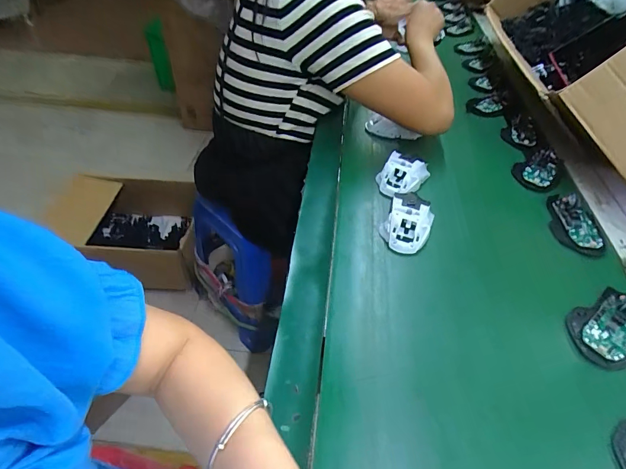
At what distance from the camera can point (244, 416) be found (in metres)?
0.294

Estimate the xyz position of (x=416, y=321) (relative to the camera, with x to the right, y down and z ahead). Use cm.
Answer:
(12.1, 10.3, 44.6)

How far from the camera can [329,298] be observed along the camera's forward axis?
45.5 centimetres

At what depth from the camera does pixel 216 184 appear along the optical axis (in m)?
0.887

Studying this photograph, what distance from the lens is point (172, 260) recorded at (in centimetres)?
115.9

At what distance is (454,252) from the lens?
516 millimetres

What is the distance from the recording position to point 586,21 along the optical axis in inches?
32.42

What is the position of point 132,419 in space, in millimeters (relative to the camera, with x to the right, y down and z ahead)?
(-450, 462, 943)

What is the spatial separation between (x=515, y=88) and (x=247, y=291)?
2.689 ft

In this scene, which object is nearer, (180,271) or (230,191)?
(230,191)

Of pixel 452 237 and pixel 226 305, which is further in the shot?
pixel 226 305

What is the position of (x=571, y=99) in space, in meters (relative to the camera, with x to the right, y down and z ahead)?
(0.404, -0.212, 0.593)

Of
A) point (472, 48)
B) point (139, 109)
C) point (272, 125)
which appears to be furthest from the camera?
point (139, 109)

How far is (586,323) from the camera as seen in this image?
0.443 m

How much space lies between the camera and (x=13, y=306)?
205 millimetres

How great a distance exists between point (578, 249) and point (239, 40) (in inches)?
24.25

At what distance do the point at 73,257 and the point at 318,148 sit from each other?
1.663 feet

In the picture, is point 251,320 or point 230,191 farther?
point 251,320

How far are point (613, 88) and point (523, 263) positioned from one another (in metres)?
0.307

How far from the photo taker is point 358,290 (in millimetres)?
461

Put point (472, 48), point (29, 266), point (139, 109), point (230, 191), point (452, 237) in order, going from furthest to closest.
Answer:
1. point (139, 109)
2. point (472, 48)
3. point (230, 191)
4. point (452, 237)
5. point (29, 266)

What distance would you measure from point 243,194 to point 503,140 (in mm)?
556

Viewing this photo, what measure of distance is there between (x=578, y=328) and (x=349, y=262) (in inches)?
10.94
